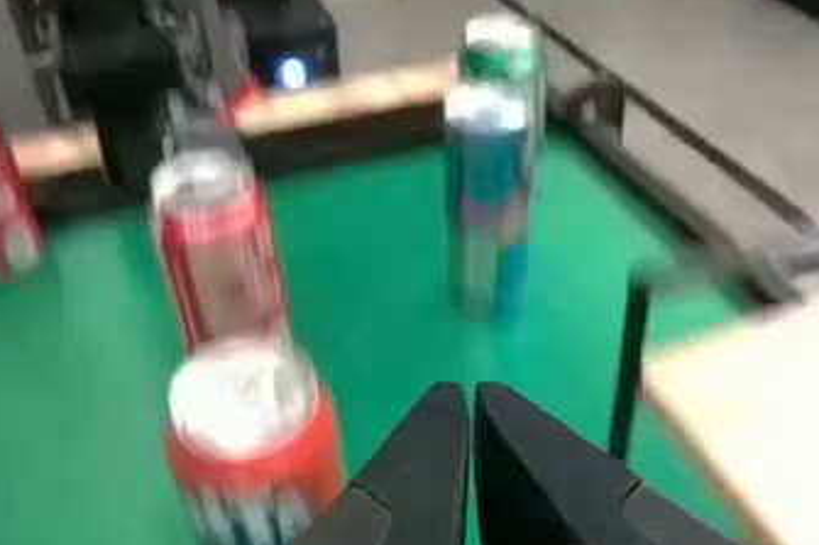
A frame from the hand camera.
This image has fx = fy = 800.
the blue can at (490, 174) L/R of the fingertips = Right
the red can at (211, 221) horizontal offset from tool tip = 4.3 inches to the left
the blue can at (490, 174) z distance from camera = 17.7 inches
fingertip approach offset of the red can at (211, 221) = 11.6 inches
